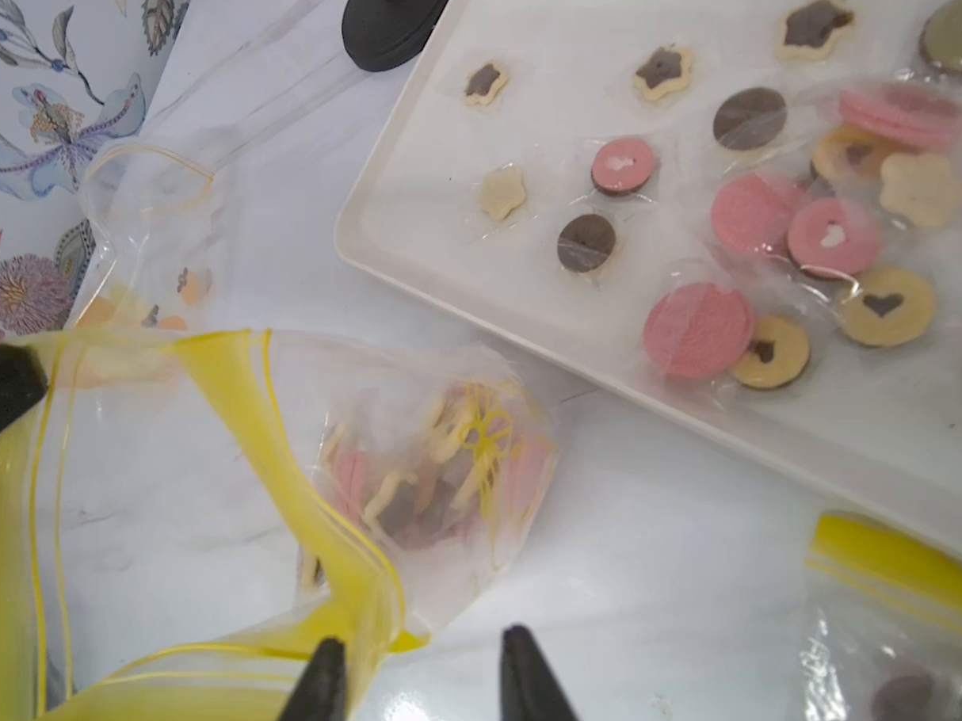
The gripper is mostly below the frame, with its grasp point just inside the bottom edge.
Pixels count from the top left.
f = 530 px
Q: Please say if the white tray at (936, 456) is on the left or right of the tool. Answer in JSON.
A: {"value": "right"}
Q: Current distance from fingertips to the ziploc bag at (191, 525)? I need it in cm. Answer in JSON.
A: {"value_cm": 36}
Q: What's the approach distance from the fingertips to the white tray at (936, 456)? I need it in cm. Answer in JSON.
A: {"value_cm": 10}
